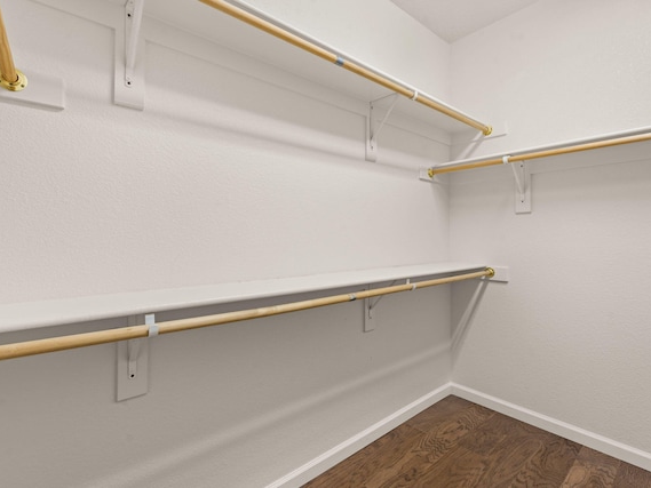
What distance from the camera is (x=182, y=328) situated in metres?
0.77

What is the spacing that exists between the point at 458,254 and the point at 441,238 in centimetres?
15

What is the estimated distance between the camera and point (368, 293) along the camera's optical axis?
3.85ft

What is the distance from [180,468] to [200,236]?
2.31ft

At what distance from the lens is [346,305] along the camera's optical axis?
57.1 inches

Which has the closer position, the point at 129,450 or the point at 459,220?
the point at 129,450

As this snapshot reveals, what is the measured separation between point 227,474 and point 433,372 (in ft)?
4.04

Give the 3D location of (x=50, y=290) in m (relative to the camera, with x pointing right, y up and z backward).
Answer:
(-0.68, -0.12, -0.83)

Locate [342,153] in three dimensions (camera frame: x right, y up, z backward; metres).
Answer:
(0.08, 0.39, -1.44)

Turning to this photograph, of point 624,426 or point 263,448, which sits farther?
point 624,426

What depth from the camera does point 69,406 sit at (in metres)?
0.85

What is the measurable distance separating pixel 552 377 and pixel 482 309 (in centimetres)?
45

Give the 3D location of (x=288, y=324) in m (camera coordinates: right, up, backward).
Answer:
(-0.14, -0.30, -1.26)

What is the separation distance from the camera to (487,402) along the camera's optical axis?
1.85 metres

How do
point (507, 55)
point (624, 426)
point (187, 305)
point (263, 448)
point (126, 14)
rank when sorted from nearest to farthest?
1. point (187, 305)
2. point (126, 14)
3. point (263, 448)
4. point (624, 426)
5. point (507, 55)

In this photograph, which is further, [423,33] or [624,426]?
[423,33]

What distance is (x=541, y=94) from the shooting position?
1.67 meters

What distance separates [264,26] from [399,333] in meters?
1.42

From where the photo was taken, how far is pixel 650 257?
1.38 metres

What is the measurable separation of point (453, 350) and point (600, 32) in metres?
1.74

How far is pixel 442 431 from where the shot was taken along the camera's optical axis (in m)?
1.63

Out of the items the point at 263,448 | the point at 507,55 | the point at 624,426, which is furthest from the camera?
the point at 507,55

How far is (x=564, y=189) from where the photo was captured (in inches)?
62.8
